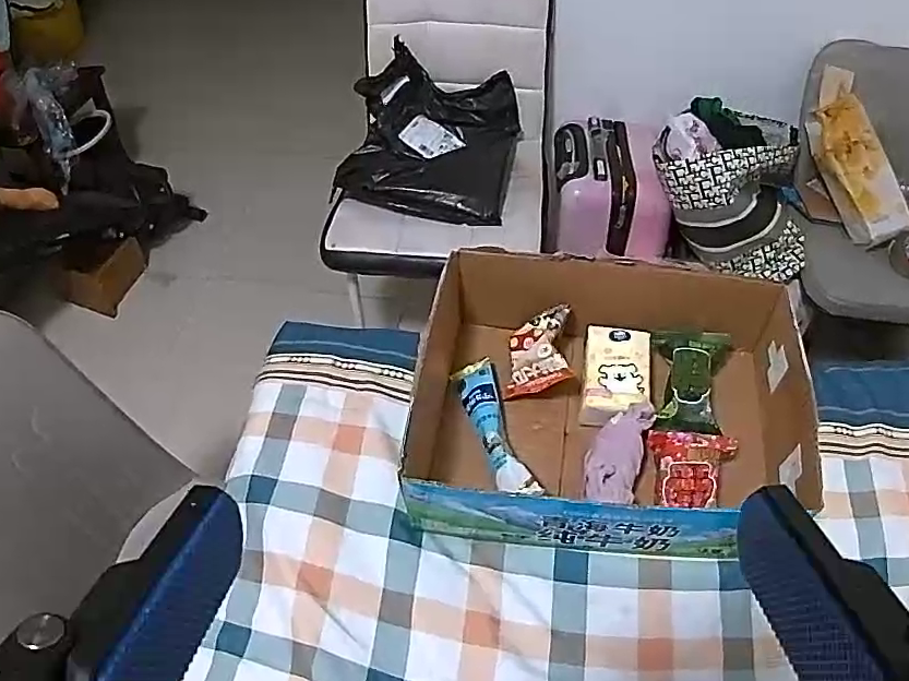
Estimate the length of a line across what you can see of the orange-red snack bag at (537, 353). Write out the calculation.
Real span ≈ 7.7 cm
Edges: (535, 316), (541, 392)
Span in the image = √((541 - 535)² + (392 - 316)²) = 76 px
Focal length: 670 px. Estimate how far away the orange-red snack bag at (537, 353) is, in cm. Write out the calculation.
Depth = focal length × real span / span in the image = 670 × 7.7 / 76 = 67.9 cm
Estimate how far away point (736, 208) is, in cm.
123.3
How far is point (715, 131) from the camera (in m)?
1.36
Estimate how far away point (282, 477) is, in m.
0.61
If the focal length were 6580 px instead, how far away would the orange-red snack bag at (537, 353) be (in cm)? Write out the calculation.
Depth = focal length × real span / span in the image = 6580 × 7.7 / 76 = 666.7 cm
